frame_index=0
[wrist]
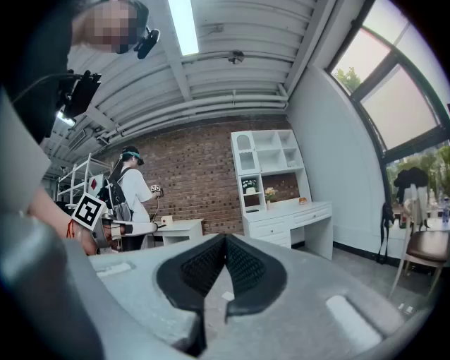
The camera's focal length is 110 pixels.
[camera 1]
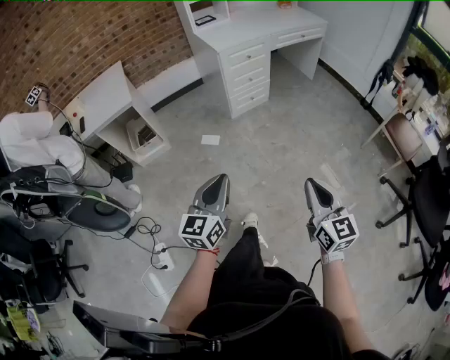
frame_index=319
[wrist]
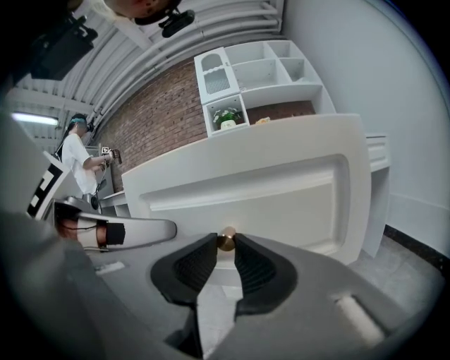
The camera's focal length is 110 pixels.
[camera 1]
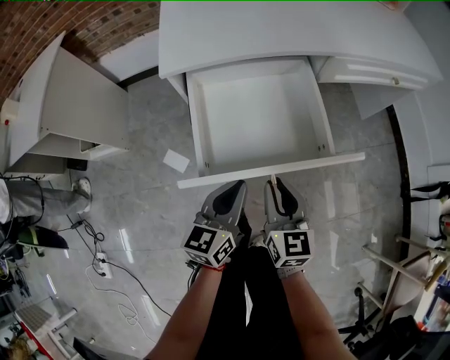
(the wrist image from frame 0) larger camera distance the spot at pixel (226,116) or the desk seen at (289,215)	the spot at pixel (226,116)
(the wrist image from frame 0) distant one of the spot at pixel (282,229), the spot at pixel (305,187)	the spot at pixel (305,187)
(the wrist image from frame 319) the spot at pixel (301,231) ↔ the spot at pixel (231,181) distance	0.10 m
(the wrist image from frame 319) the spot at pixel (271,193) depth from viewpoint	0.11 m
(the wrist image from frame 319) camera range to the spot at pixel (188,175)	0.12 m
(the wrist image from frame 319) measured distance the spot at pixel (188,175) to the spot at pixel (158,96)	1.79 m
